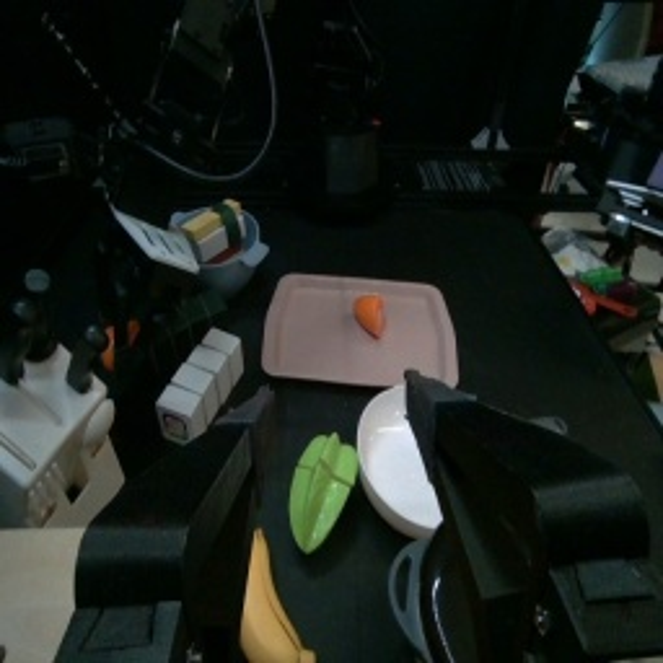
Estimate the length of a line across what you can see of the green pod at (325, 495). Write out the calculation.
True span ~ 4.4 cm
Opposite edges: (294, 480), (343, 504)
Apparent span = sqrt((343 - 294)**2 + (504 - 480)**2) = 55 px
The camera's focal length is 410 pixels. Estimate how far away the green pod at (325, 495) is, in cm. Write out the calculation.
Depth = focal length * true span / apparent span = 410 * 4.4 / 55 = 32.8 cm
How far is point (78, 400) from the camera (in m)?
0.27
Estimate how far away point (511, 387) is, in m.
0.48
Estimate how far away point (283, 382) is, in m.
0.47
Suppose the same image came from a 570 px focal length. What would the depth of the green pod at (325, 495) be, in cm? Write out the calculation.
Depth = focal length * true span / apparent span = 570 * 4.4 / 55 = 45.6 cm
